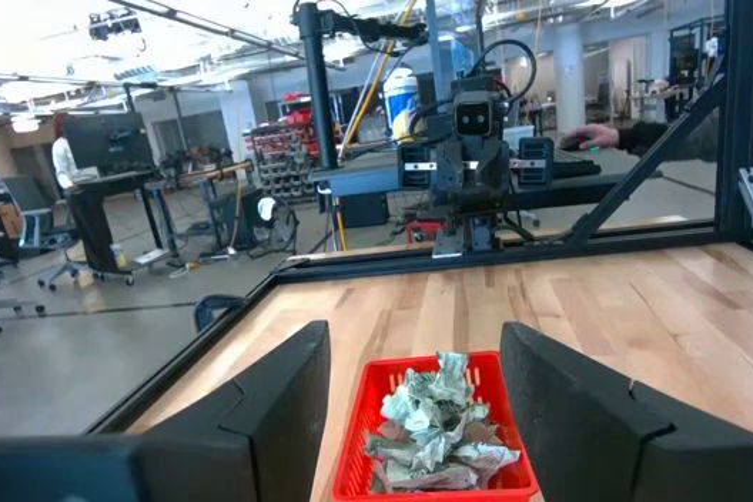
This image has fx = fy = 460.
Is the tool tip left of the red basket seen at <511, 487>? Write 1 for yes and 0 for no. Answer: 1
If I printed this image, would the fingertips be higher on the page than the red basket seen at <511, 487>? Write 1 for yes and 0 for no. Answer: 1
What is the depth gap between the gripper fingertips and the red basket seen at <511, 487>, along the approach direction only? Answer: 11.3 centimetres
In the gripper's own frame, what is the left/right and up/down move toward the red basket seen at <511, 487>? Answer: 7.0 centimetres right, 16.2 centimetres down
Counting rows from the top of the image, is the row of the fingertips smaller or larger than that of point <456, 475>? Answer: smaller
